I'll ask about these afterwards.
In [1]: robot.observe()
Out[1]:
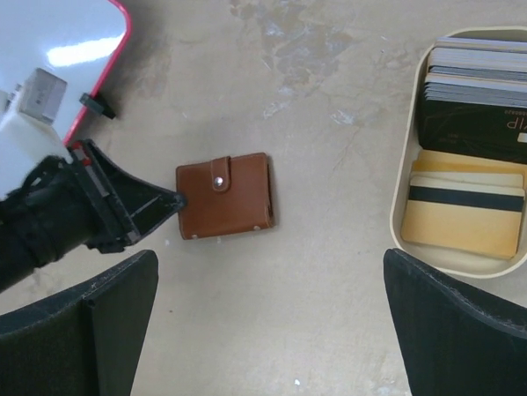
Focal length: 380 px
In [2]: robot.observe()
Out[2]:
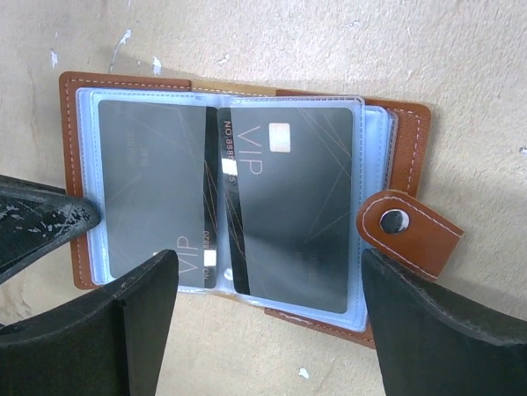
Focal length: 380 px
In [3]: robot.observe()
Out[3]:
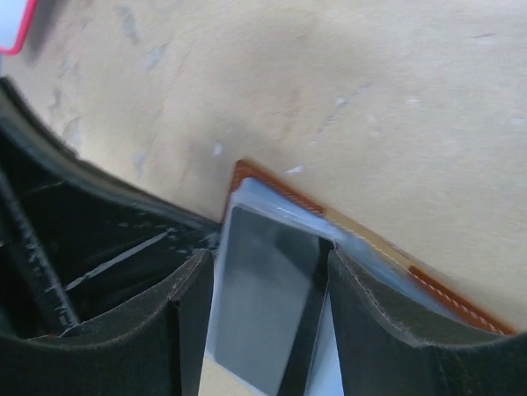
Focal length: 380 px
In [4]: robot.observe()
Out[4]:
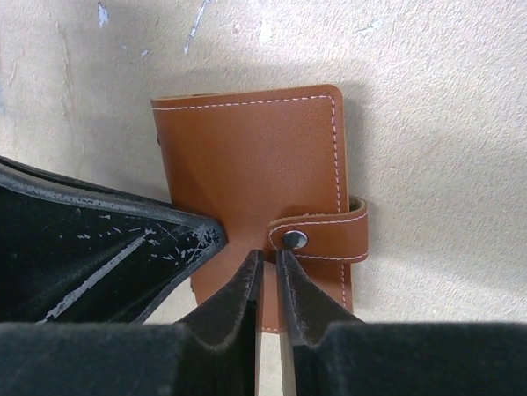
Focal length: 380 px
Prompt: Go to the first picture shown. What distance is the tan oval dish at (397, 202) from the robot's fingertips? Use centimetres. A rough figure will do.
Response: 19 centimetres from the fingertips.

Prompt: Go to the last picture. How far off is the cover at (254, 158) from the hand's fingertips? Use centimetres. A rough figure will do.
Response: Looks like 4 centimetres.

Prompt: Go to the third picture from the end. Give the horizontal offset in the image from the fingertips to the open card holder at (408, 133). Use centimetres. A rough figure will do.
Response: Roughly 5 centimetres right.

